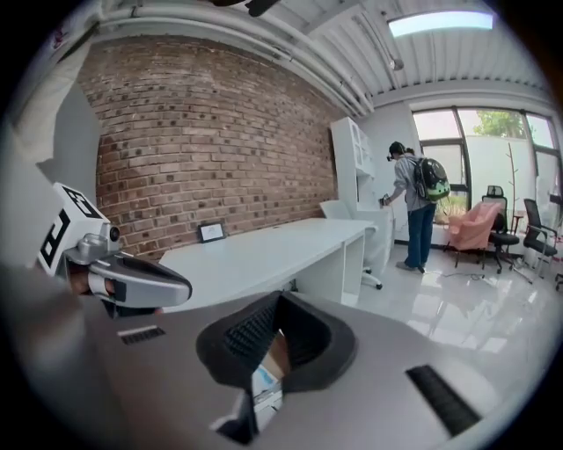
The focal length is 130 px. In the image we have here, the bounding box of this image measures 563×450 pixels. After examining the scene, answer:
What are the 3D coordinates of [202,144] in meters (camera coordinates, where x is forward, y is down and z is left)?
(0.679, -0.520, 0.500)

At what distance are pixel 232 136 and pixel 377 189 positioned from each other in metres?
2.576

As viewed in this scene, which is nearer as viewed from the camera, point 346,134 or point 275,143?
point 275,143

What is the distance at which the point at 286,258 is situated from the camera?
45.0 centimetres

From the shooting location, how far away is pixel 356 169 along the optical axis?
1.400 metres

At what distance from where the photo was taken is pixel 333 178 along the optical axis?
1.609 metres

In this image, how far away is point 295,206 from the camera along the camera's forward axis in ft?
3.986

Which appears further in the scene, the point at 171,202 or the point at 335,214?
the point at 335,214

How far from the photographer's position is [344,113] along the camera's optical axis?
1.805m

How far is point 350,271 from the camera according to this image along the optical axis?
1.018 m

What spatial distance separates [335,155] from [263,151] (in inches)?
39.22

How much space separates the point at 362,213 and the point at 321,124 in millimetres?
1212

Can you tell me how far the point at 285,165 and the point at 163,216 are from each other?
38.75 inches

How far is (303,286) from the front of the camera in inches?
40.79

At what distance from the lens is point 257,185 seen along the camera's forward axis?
95.3 centimetres

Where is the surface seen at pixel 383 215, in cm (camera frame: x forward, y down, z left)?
(121.7, -12.5, -107.3)

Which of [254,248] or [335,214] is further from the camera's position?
[335,214]

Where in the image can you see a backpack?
[432,178]
